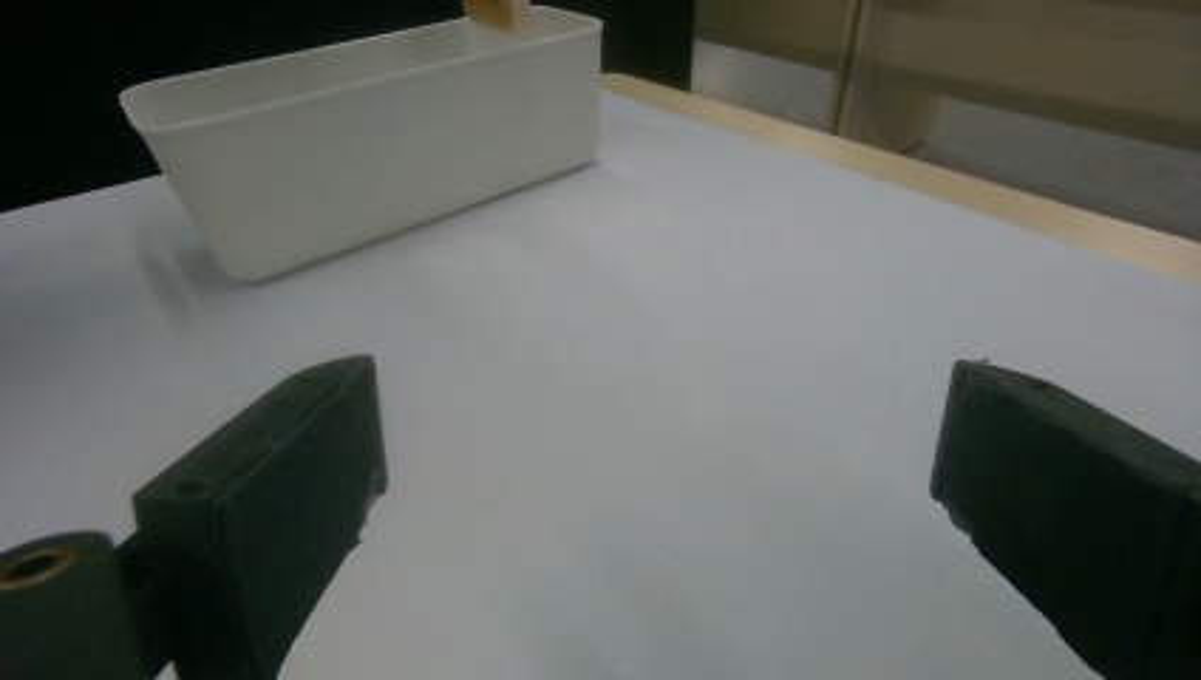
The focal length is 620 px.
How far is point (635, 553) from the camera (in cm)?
21.1
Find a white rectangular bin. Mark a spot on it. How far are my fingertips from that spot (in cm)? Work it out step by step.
Where the fingertips would meet: at (648, 376), depth ≈ 11.2 cm
White rectangular bin: at (324, 145), depth ≈ 33.2 cm
Forward = object depth - fingertip depth = 33.2 - 11.2 = 22.0 cm
Right of the fingertips ≈ -15.8 cm
Down from the fingertips ≈ -11.2 cm
Distance = √(forward² + right² + down²) = √(22.0² + (-15.8)² + (-11.2)²) = 29.3 cm
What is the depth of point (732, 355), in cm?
28.7
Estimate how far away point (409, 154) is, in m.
0.363
